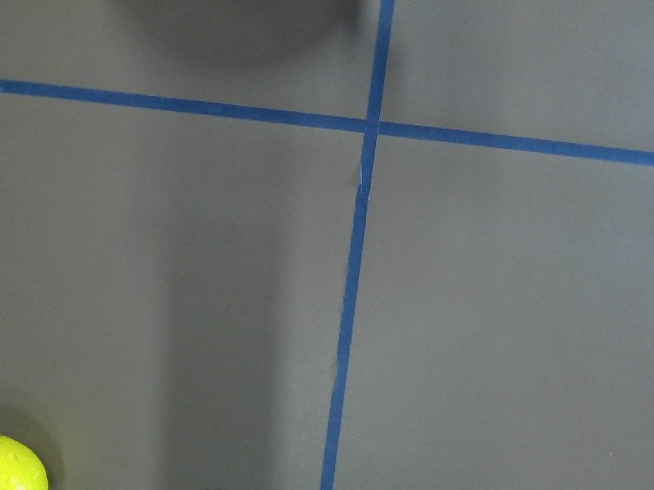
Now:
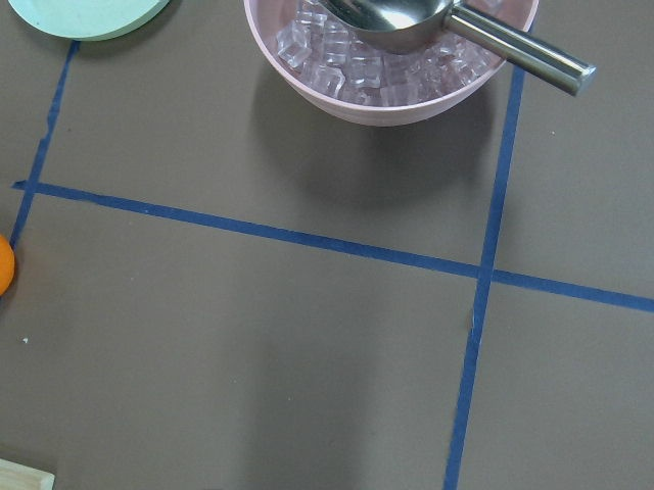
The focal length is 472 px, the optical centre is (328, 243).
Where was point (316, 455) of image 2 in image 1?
[214, 323]
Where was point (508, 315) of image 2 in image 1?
[396, 168]
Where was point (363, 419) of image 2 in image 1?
[257, 284]
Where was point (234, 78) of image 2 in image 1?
out of view
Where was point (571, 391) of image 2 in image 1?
[458, 237]
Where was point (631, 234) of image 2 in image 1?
[518, 72]
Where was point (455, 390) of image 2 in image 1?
[346, 247]
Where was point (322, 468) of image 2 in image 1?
[221, 334]
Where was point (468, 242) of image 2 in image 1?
[353, 95]
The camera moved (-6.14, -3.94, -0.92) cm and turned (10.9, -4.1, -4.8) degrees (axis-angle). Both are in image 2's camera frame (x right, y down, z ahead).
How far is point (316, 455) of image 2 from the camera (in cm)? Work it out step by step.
Match in image 1: (214, 323)
Lens distortion: small
With the camera's turn undone = (214, 323) rotated by (-10.9, 4.1, 4.8) degrees = (234, 409)
Shift in x = 234 - 316 = -82 px
Pixels from centre = 234 - 328 = -94 px
Depth = (focal length * move right - pixels from centre * move ahead) / shift = (472 * (-6.14) - (-94) * (-0.92)) / (-82) = (-2898.08 - 86.48) / (-82) = -2984.56 / (-82) = 36.4 cm
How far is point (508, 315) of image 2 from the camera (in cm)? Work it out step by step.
Match in image 1: (396, 168)
Lens distortion: small
With the camera's turn undone = (396, 168) rotated by (-10.9, 4.1, 4.8) degrees = (432, 265)
Shift in x = 432 - 508 = -76 px
Pixels from centre = 432 - 328 = 104 px
Depth = (focal length * move right - pixels from centre * move ahead) / shift = (472 * (-6.14) - 104 * (-0.92)) / (-76) = (-2898.08 - (-95.68)) / (-76) = -2802.4 / (-76) = 36.9 cm
